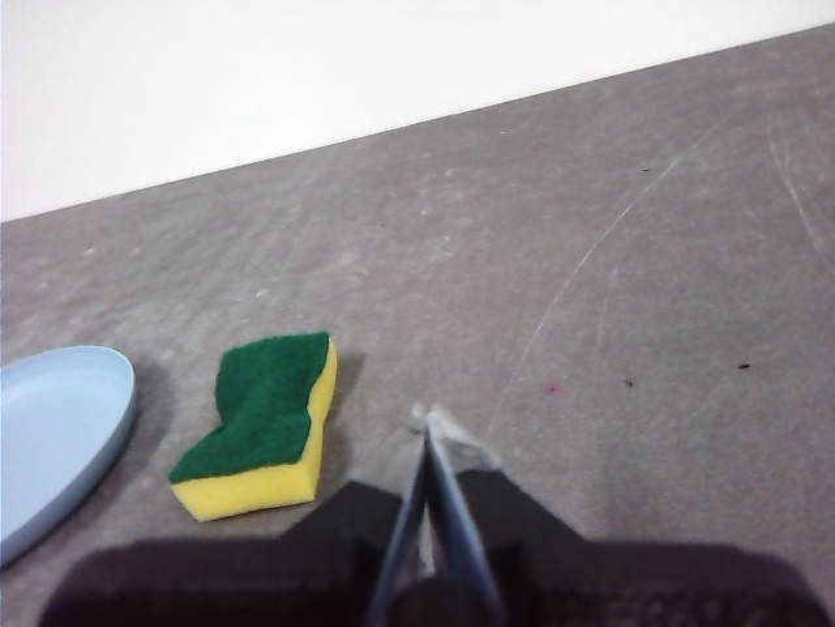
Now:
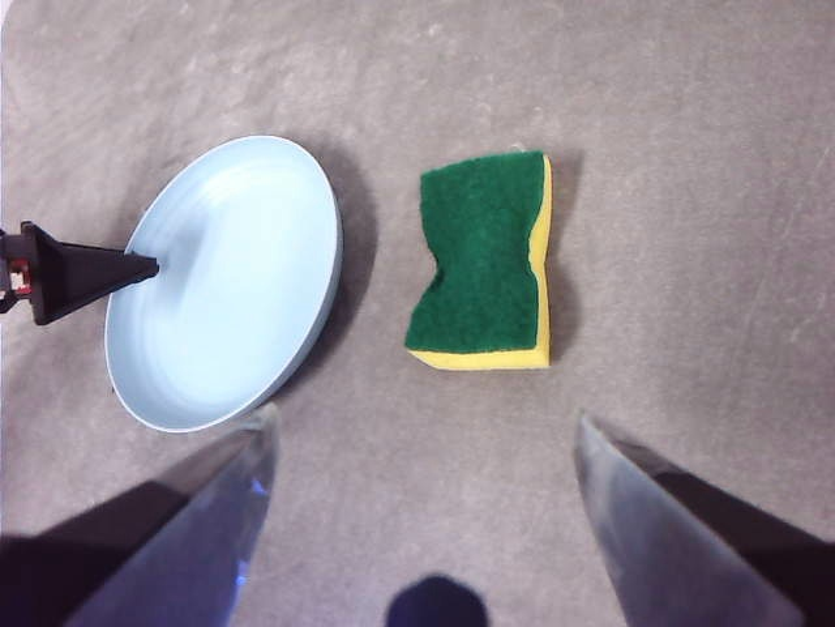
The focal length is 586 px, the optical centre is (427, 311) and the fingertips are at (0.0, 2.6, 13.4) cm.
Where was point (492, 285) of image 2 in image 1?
[269, 415]
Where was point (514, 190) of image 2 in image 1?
[302, 355]
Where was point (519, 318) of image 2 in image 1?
[289, 436]
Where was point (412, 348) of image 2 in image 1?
[176, 479]
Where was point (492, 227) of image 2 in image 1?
[277, 379]
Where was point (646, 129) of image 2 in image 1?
[412, 339]
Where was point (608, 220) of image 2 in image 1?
[379, 393]
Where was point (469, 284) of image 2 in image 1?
[247, 417]
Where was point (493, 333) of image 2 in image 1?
[261, 450]
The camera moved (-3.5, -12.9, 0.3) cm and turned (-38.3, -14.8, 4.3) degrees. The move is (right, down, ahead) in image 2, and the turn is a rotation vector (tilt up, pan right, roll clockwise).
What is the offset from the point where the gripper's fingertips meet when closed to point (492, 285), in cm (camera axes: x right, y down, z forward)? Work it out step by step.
Match in image 1: (269, 415)
Lens distortion: small
With the camera's turn undone = (269, 415) rotated by (38.3, 14.8, -4.3) degrees = (414, 5)
Shift in y = 5 − 285 = -280 px
Pixels from centre = 5 − 311 = -306 px
Depth = (focal length × move down − pixels from centre × move ahead) ÷ shift = (586 × (-12.9) − (-306) × 0.3) ÷ (-280) = (-7559.4 − (-91.8)) ÷ (-280) = -7467.6 ÷ (-280) = 26.7 cm
Right of the camera = (x − centre x) × depth ÷ focal length = (492 − 427) × 26.7 ÷ 586 = 3.0 cm
Down from the camera = (y − centre y) × depth ÷ focal length = (285 − 311) × 26.7 ÷ 586 = -1.2 cm
Offset = (right, down, depth) − fingertips = (3.0, -1.2, 26.7) − (0.0, 2.6, 13.4) = (3.0, -3.8, 13.3) cm
Would closing now pinch that exact spot? no
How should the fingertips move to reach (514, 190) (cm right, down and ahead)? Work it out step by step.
Match in image 1: (302, 355)
Lens distortion: small
With the camera's turn undone = (302, 355) rotated by (38.3, 14.8, -4.3) degrees = (439, -77)
Shift in y = -77 − 190 = -267 px
Pixels from centre = -77 − 311 = -388 px
Depth = (focal length × move down − pixels from centre × move ahead) ÷ shift = (586 × (-12.9) − (-388) × 0.3) ÷ (-267) = (-7559.4 − (-116.4)) ÷ (-267) = -7443 ÷ (-267) = 27.9 cm
Right of the camera = (x − centre x) × depth ÷ focal length = (514 − 427) × 27.9 ÷ 586 = 4.1 cm
Down from the camera = (y − centre y) × depth ÷ focal length = (190 − 311) × 27.9 ÷ 586 = -5.8 cm
Offset = (right, down, depth) − fingertips = (4.1, -5.8, 27.9) − (0.0, 2.6, 13.4) = (4.1, -8.4, 14.5) cm
Would closing now pinch that exact spot? no
